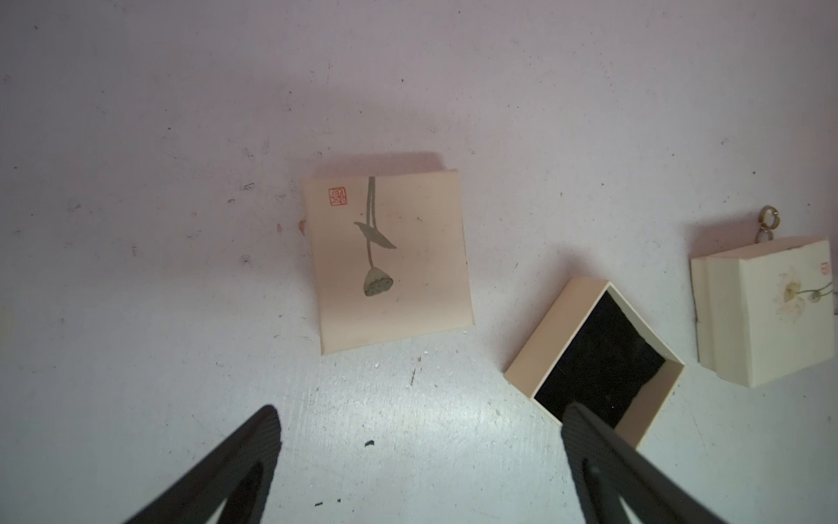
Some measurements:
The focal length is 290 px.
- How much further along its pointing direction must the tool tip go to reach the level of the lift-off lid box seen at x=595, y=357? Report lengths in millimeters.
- Around 78 mm to go.
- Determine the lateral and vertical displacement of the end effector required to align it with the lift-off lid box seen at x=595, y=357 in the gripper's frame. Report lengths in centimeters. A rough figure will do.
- The gripper should go 11 cm to the right and 5 cm down.
